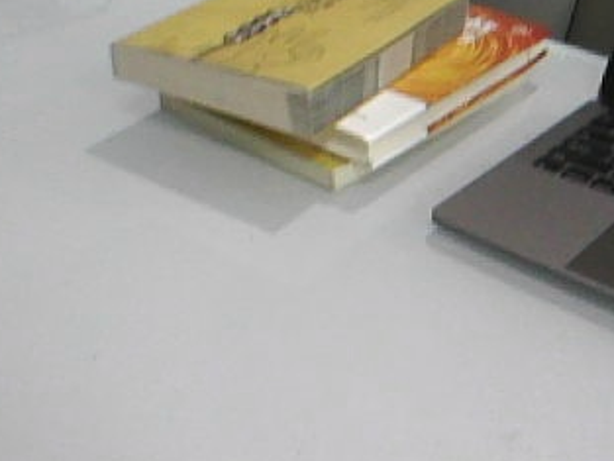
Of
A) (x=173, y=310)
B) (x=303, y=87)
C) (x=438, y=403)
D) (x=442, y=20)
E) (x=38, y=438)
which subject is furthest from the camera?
(x=442, y=20)

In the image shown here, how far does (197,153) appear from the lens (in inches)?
23.89

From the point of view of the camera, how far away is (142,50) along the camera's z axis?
0.588 meters

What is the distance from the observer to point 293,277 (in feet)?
1.649

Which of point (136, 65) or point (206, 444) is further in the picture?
point (136, 65)

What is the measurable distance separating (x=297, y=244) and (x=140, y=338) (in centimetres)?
11.2

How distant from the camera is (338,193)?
0.573 metres

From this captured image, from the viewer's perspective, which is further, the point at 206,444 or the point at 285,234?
the point at 285,234

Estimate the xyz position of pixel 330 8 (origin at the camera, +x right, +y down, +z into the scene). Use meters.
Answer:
(0.015, -0.143, 0.636)

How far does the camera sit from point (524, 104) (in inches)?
26.66

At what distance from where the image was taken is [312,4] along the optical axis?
2.115 feet

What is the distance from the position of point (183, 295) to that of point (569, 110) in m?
0.329

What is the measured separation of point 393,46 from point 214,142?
0.127 meters

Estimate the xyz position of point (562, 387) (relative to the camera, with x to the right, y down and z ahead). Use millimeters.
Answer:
(117, 72, 439)

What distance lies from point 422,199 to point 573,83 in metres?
0.209

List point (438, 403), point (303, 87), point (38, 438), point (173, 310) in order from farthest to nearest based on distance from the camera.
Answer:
point (303, 87) > point (173, 310) > point (438, 403) > point (38, 438)

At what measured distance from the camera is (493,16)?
27.83 inches

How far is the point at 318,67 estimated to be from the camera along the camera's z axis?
0.551m

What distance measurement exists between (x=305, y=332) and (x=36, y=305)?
5.24 inches

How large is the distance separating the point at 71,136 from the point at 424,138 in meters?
0.223

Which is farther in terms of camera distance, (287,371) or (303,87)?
(303,87)

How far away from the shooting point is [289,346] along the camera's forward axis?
17.97 inches

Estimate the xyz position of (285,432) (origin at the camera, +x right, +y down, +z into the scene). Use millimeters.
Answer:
(-9, 86, 409)
